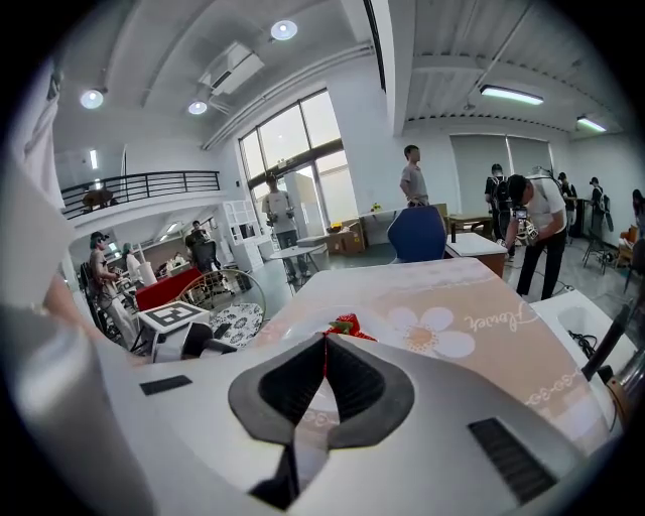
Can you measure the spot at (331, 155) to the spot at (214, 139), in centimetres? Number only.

438.4

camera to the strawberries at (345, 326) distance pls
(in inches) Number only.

6.4

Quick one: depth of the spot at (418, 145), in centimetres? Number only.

253.0

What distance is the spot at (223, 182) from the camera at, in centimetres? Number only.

460.4

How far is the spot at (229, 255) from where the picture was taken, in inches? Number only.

155.3

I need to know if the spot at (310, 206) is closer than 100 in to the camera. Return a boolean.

false

